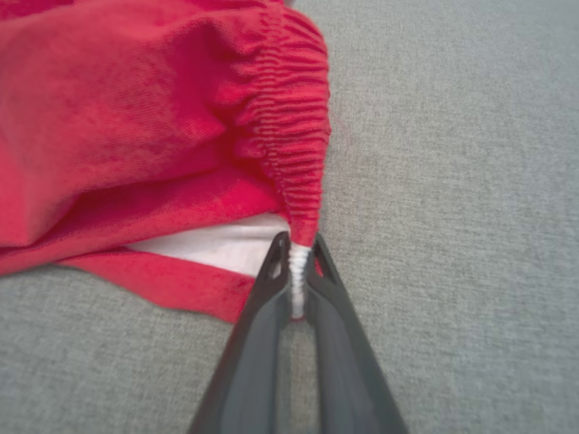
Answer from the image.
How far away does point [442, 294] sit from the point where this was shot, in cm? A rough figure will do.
About 10 cm
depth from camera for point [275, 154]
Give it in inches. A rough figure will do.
About 3 in
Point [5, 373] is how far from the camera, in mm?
About 88 mm
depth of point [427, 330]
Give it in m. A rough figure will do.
About 0.09 m
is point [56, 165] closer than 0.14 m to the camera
Yes
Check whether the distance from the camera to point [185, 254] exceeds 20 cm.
No
